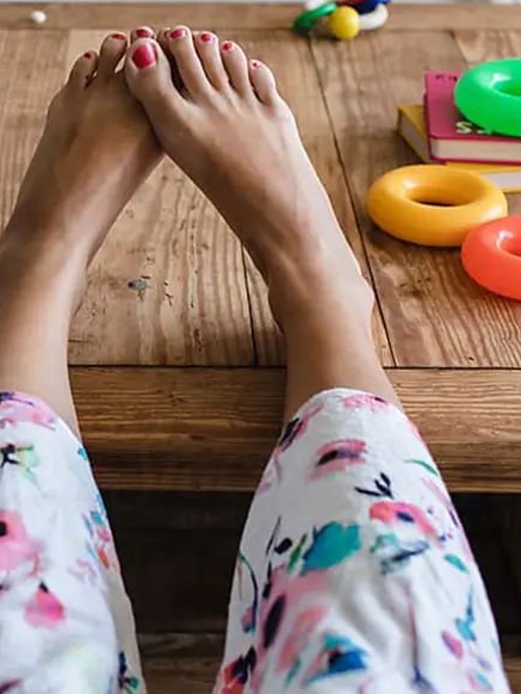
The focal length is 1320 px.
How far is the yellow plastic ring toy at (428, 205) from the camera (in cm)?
99.5
